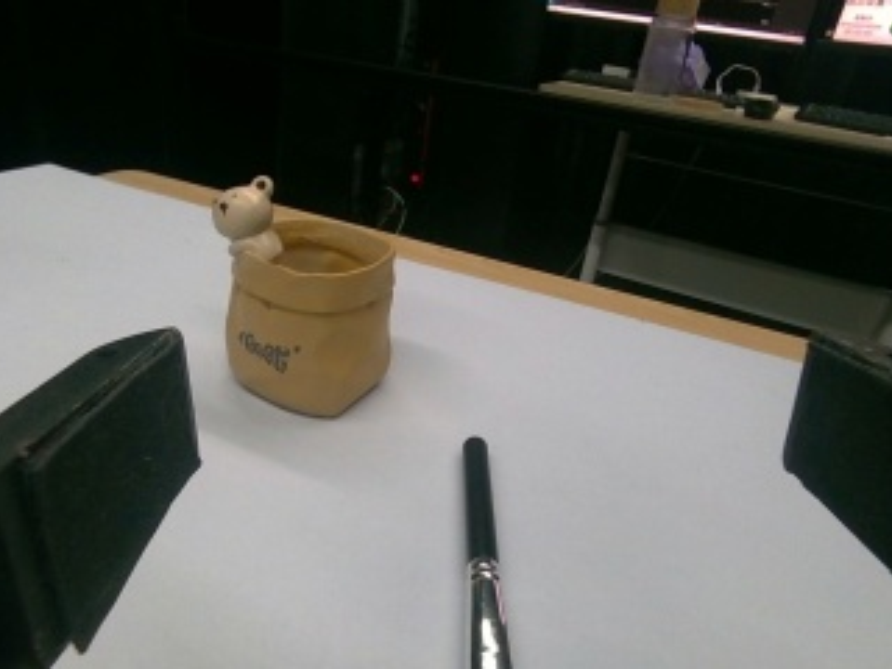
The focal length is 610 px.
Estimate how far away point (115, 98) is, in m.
1.338
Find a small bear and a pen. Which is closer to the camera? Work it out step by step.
Small bear: at (243, 213), depth ≈ 26.7 cm
Pen: at (483, 544), depth ≈ 22.2 cm
Compare the depths: 22.2 < 26.7
Closer: pen
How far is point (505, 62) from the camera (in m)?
1.572
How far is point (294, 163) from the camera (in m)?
1.589
